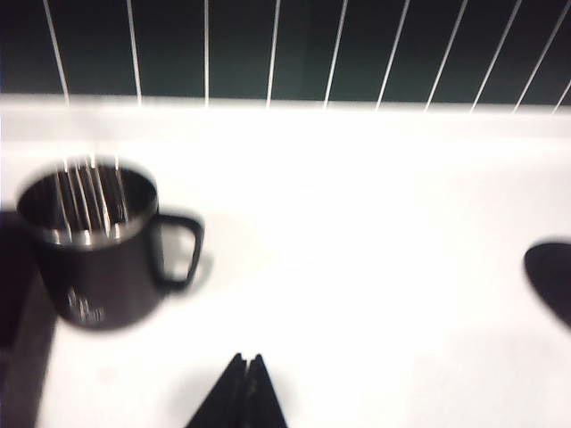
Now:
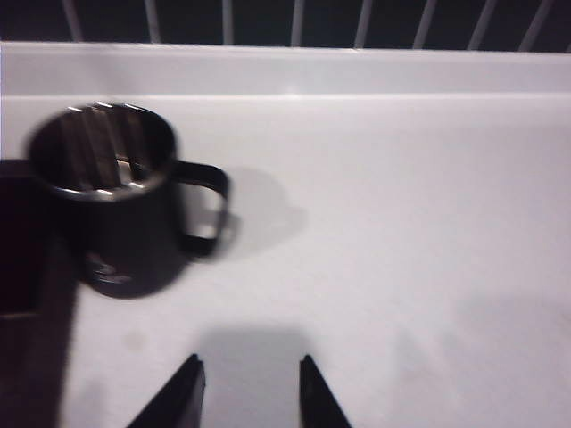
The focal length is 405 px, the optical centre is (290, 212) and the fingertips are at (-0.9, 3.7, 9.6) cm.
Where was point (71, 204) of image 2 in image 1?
[56, 253]
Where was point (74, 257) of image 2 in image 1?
[52, 298]
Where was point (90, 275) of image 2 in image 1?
[67, 312]
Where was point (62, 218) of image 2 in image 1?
[45, 264]
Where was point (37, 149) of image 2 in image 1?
[25, 203]
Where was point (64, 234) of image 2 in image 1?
[46, 278]
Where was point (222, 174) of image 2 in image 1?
[196, 219]
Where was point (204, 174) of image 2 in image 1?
[180, 221]
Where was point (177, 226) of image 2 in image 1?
[153, 267]
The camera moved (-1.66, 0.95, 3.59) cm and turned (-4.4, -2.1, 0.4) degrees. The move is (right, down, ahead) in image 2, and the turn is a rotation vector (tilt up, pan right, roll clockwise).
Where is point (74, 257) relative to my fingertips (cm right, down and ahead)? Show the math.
Same point in image 1: (52, 298)
Lens distortion: small
With the camera's turn undone = (52, 298) rotated by (4.4, 2.1, -0.4) degrees = (75, 266)
Parallax in y = 266 - 257 = 9 px, too small to triangulate
Estimated depth ≈ 26.5 cm
Right of the camera = (x - centre x) · depth / focal length = (74 - 290) · 26.5 / 405 = -14.1 cm
Down from the camera = (y - centre y) · depth / focal length = (257 - 212) · 26.5 / 405 = 2.9 cm
Offset = (right, down, depth) - fingertips = (-14.1, 2.9, 26.5) - (-0.9, 3.7, 9.6) = (-13.2, -0.8, 16.9) cm
Would closing now pinch that exact spot? no
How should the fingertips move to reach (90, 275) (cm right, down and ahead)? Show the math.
Same point in image 1: (67, 312)
Lens distortion: small
With the camera's turn undone = (67, 312) rotated by (4.4, 2.1, -0.4) degrees = (90, 279)
Parallax in y = 279 - 275 = 4 px, too small to triangulate
Estimated depth ≈ 27.4 cm
Right of the camera = (x - centre x) · depth / focal length = (90 - 290) · 27.4 / 405 = -13.5 cm
Down from the camera = (y - centre y) · depth / focal length = (275 - 212) · 27.4 / 405 = 4.3 cm
Offset = (right, down, depth) - fingertips = (-13.5, 4.3, 27.4) - (-0.9, 3.7, 9.6) = (-12.6, 0.6, 17.8) cm
Would closing now pinch that exact spot? no
